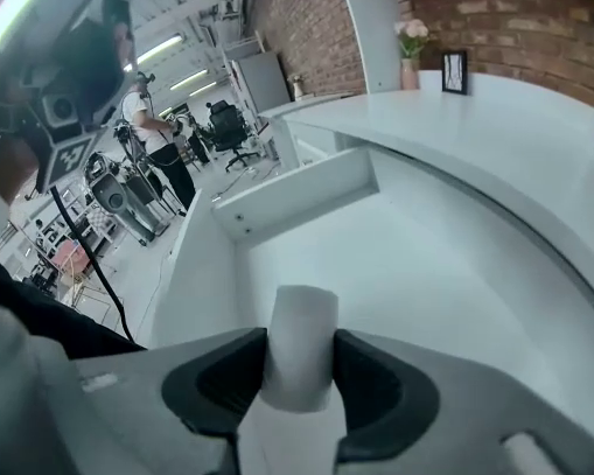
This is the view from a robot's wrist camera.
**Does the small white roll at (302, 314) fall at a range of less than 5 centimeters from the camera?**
nope

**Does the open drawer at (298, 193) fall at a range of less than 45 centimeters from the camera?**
yep

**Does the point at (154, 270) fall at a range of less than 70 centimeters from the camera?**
nope

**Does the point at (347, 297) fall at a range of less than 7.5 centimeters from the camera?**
nope

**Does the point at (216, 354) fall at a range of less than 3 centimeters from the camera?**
nope

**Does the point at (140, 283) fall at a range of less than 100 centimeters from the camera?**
nope

